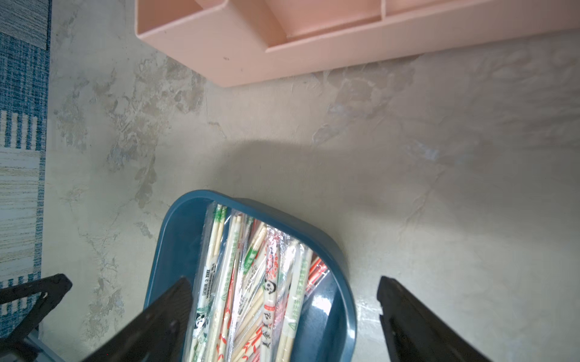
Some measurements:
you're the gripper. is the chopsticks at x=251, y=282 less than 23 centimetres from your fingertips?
yep

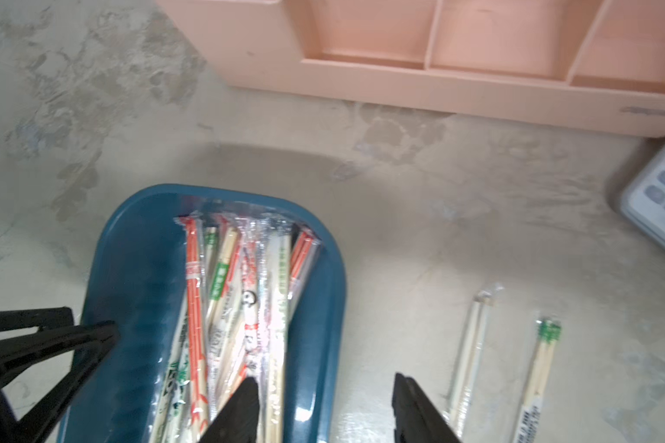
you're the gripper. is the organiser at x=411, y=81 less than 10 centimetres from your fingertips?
nope

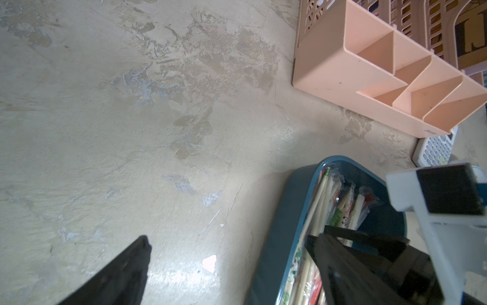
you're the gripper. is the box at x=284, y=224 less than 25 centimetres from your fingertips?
yep

